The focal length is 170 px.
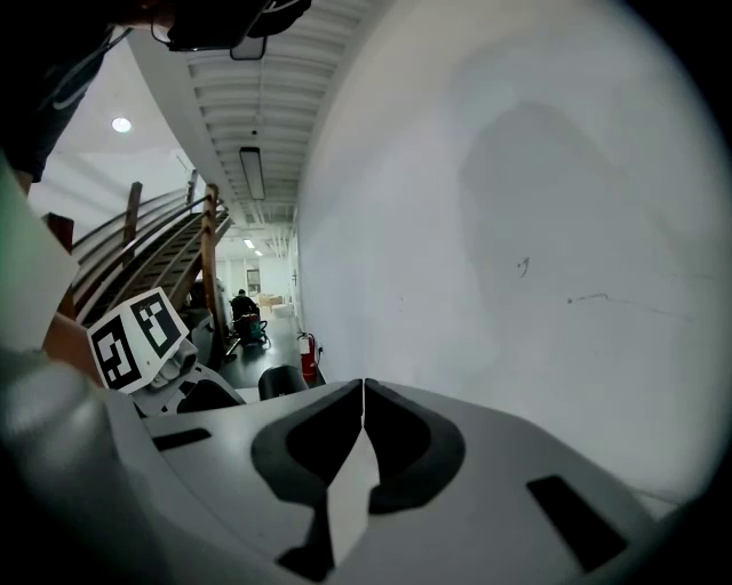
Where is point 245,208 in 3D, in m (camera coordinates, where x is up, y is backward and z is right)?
(1.711, -2.762, -2.400)

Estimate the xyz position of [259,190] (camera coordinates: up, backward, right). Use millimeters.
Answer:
(1425, -1893, -1466)

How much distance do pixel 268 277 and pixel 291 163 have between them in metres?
3.224

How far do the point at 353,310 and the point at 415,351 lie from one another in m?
0.347

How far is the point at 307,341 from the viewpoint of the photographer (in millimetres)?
1454

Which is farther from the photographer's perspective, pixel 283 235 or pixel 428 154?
pixel 283 235

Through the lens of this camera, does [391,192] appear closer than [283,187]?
Yes

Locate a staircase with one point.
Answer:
(159, 245)

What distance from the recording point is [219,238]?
7.275 ft

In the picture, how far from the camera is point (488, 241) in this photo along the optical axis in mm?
199

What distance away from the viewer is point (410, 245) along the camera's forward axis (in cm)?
34.6

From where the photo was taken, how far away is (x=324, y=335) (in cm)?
117.0

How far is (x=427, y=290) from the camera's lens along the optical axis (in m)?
0.315

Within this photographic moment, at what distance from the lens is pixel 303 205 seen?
5.615 feet

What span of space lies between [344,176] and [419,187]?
1.601ft

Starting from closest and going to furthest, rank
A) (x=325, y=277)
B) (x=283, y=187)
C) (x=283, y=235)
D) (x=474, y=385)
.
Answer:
(x=474, y=385)
(x=325, y=277)
(x=283, y=187)
(x=283, y=235)

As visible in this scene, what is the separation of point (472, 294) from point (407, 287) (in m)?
0.153

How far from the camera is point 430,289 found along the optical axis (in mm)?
306
